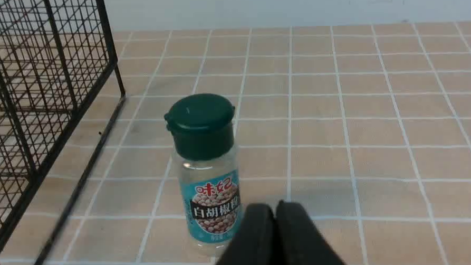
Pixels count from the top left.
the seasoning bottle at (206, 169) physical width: 0.04 metres.
